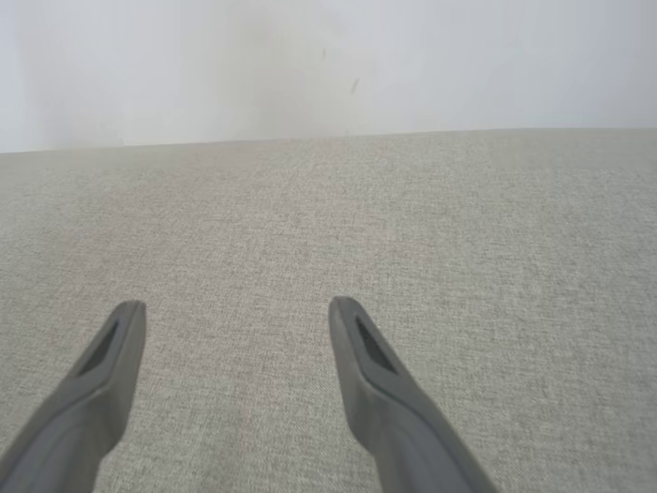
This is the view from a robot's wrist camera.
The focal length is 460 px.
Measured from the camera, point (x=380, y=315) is 0.200 m away.
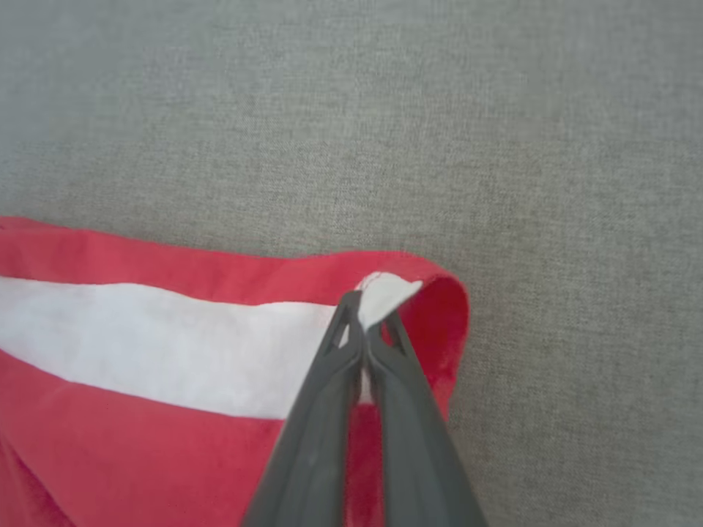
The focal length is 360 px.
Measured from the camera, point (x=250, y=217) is 0.167 m away.
